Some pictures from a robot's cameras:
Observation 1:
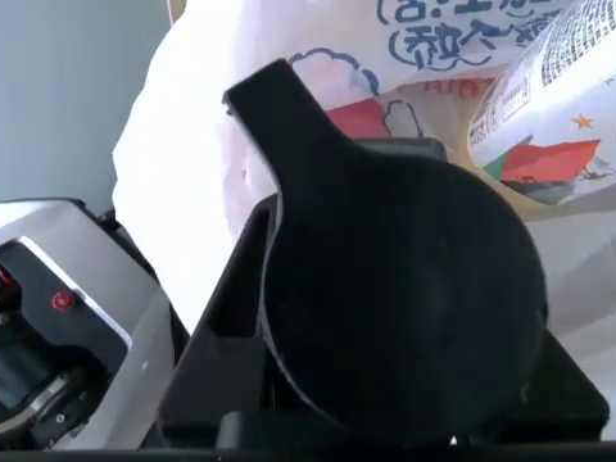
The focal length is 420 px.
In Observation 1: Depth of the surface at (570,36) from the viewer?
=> That's 123 mm.
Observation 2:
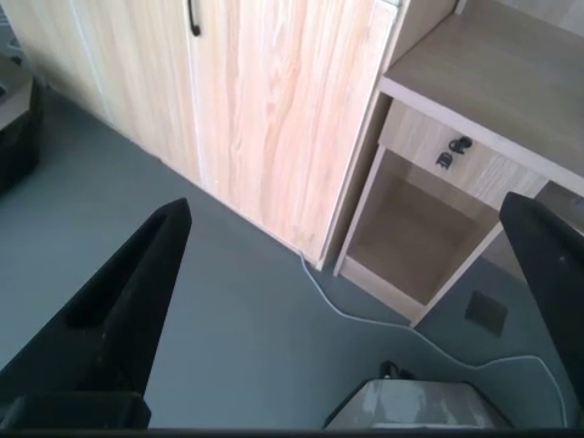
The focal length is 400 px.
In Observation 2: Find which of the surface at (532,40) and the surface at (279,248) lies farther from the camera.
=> It would be the surface at (279,248).
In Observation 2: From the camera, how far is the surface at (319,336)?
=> 1081 mm, roughly.
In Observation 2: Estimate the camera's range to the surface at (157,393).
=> Maybe 955 mm.
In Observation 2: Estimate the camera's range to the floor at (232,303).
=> I'd estimate 1113 mm.
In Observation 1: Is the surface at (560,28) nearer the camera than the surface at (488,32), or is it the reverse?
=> It's the surface at (560,28).
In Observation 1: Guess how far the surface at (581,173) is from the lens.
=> The surface at (581,173) sits about 144 mm away.
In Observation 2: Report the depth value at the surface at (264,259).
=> Estimated at 1207 mm.
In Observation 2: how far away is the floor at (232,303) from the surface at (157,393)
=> Approximately 289 mm.
